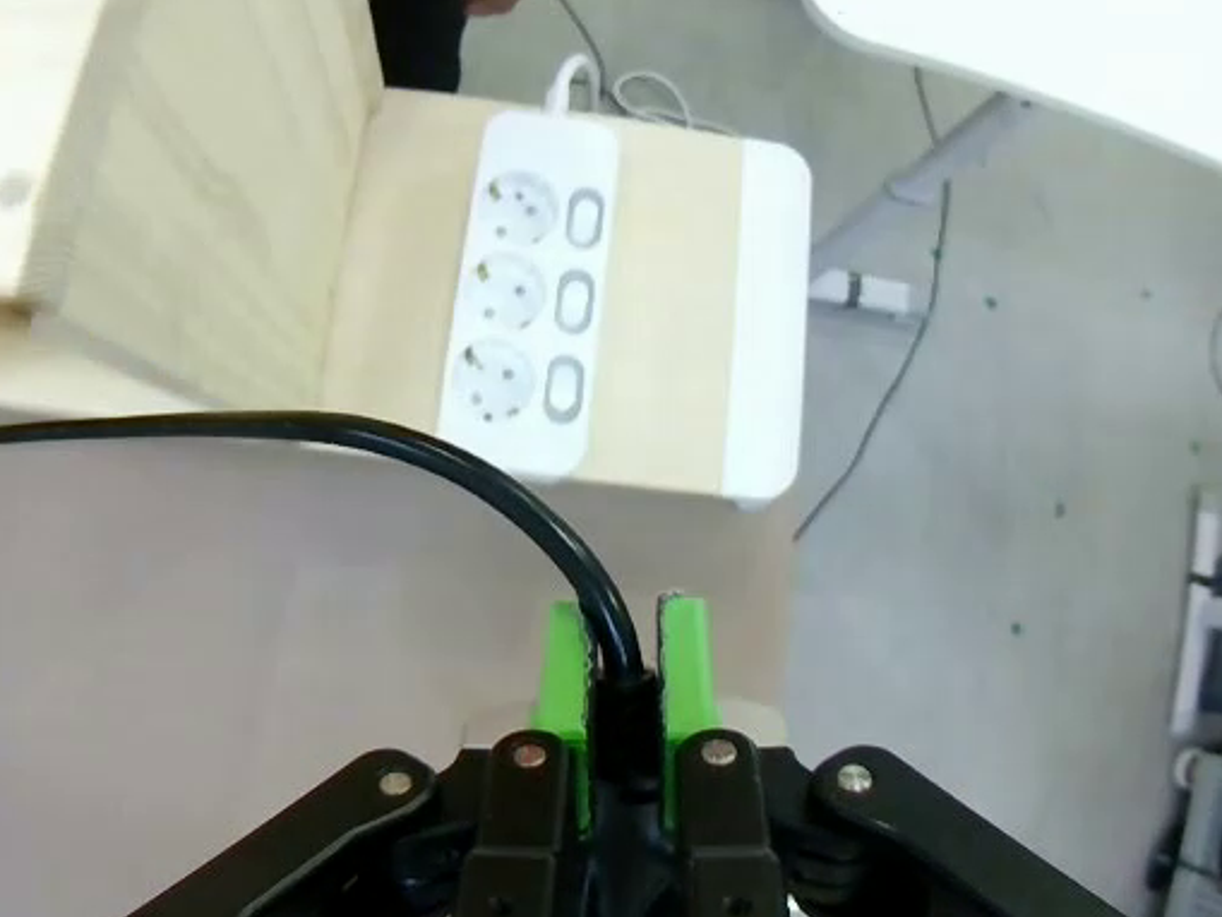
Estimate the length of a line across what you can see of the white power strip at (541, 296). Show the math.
Physical span ~ 6.7 cm
Opposite edges: (460, 287), (603, 303)
Apparent span = sqrt((603 - 460)**2 + (303 - 287)**2) = 144 px
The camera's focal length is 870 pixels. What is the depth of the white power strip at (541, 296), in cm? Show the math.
Depth = focal length * physical span / apparent span = 870 * 6.7 / 144 = 40.5 cm
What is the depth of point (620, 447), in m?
0.436
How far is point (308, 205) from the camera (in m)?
0.342
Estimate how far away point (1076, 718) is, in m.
1.450
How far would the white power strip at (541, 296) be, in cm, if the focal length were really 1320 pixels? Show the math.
Depth = focal length * physical span / apparent span = 1320 * 6.7 / 144 = 61.4 cm
